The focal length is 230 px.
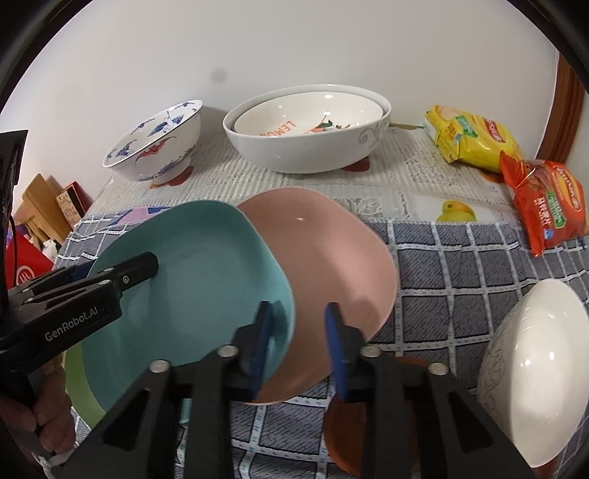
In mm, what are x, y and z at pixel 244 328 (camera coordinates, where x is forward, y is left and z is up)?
(92, 23, -33)

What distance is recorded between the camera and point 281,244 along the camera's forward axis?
0.179 meters

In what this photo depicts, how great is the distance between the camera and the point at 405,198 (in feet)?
0.643

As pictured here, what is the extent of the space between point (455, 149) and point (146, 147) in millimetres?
369

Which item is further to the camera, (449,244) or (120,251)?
(449,244)

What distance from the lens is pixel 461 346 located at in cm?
11.9

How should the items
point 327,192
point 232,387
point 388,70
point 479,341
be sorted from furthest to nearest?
point 388,70, point 327,192, point 479,341, point 232,387

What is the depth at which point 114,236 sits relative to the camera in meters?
0.215

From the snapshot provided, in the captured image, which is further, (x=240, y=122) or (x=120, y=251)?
(x=240, y=122)

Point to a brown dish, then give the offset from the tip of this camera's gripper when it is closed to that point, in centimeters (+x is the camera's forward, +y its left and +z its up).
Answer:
(353, 439), offset (-4.0, -2.9, -6.5)

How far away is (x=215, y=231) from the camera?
0.159 m

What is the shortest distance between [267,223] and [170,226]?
80mm

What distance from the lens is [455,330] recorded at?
126mm

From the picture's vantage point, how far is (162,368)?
0.062 meters

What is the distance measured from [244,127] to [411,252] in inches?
9.40

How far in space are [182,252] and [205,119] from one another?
0.304 m

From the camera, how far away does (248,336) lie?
0.284 feet

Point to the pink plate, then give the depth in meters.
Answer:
(331, 254), 0.165 meters

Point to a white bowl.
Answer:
[534, 369]

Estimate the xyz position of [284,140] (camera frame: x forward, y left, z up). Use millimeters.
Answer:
(172, 12, 92)
